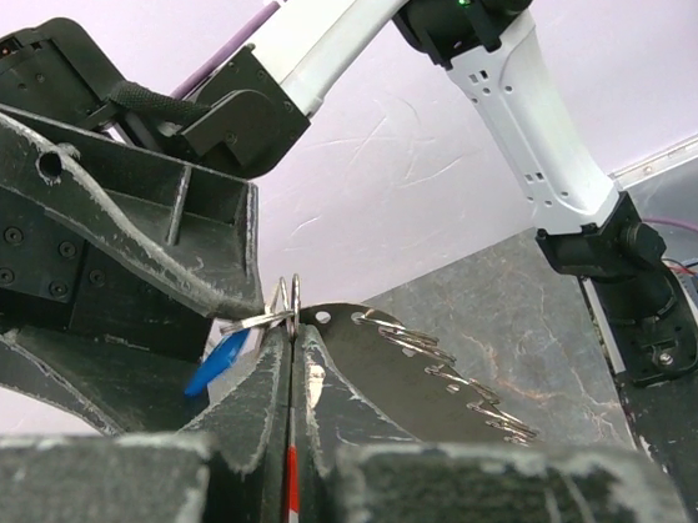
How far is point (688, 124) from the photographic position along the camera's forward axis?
777mm

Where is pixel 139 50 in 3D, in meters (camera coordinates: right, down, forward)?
(-0.319, -0.321, 0.796)

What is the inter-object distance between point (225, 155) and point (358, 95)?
0.578 metres

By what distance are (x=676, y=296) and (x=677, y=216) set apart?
0.569 ft

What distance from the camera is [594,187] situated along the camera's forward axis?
491 mm

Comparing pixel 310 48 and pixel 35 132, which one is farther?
pixel 310 48

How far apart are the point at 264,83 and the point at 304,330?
190 mm

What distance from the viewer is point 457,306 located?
0.790 m

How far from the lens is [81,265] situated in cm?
18.1

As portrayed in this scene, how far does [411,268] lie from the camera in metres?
0.957

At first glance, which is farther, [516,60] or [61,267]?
[516,60]

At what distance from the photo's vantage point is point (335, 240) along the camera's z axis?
94.9 centimetres

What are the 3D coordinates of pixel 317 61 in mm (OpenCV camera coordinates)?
(-19, -119, 323)

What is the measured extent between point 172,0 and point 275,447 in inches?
32.27

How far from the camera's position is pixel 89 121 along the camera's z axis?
0.243m

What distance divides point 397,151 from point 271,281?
346 millimetres

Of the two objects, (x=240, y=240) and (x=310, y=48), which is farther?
(x=310, y=48)

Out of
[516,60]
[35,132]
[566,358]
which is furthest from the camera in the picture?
[566,358]

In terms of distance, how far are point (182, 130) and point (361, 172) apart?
62.6cm

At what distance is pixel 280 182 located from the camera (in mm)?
905

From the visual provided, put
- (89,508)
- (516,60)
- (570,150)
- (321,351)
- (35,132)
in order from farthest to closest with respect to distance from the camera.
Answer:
1. (570,150)
2. (516,60)
3. (35,132)
4. (321,351)
5. (89,508)

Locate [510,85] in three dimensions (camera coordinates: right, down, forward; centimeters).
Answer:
(12.6, -13.9, 44.0)

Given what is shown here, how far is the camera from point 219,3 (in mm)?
746
